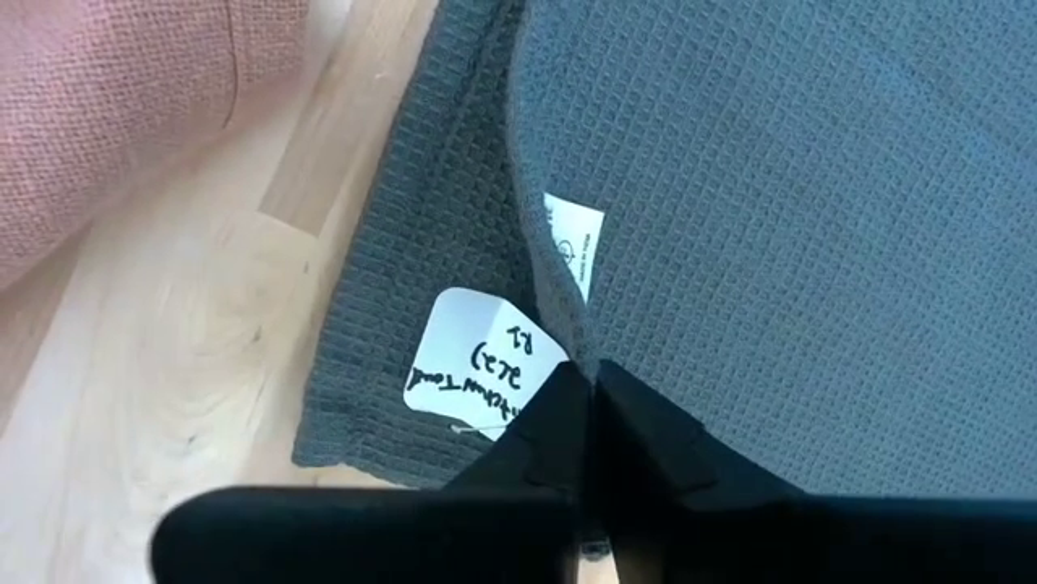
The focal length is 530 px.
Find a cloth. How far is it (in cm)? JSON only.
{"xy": [794, 138], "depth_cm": 14.8}
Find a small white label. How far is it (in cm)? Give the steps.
Location: (488, 357)
Edges: (465, 422), (510, 305)
Apparent span = √((510 - 465)² + (422 - 305)²) = 125 px
Actual span ≈ 3.3 cm
Distance = focal length × actual span / apparent span = 530 × 3.3 / 125 = 14.0 cm
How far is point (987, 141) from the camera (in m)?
0.162
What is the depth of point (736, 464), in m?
0.063
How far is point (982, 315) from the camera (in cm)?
17.7
